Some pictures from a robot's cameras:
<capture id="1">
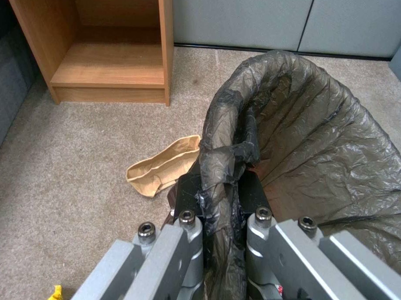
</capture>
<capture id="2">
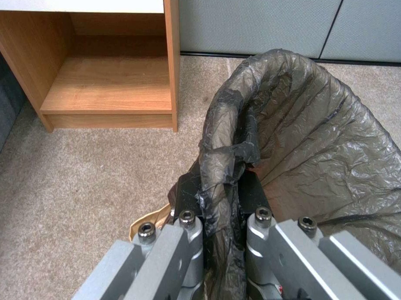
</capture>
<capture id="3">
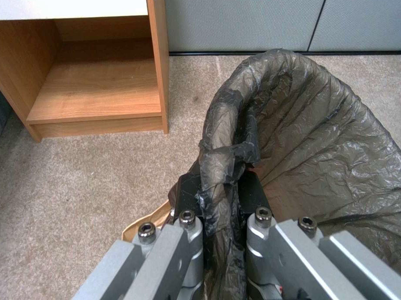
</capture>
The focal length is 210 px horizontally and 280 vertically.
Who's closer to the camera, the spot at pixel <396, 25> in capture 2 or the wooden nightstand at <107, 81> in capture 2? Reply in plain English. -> The wooden nightstand at <107, 81> in capture 2, I think.
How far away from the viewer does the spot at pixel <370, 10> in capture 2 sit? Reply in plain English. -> It's roughly 0.748m from the lens.
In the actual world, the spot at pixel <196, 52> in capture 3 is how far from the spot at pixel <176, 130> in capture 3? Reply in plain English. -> My estimate is 0.320m.
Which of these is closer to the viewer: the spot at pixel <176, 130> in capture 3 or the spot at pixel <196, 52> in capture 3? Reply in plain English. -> The spot at pixel <176, 130> in capture 3 is closer to the camera.
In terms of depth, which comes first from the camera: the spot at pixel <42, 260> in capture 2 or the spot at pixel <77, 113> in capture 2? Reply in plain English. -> The spot at pixel <42, 260> in capture 2 is the nearer one.
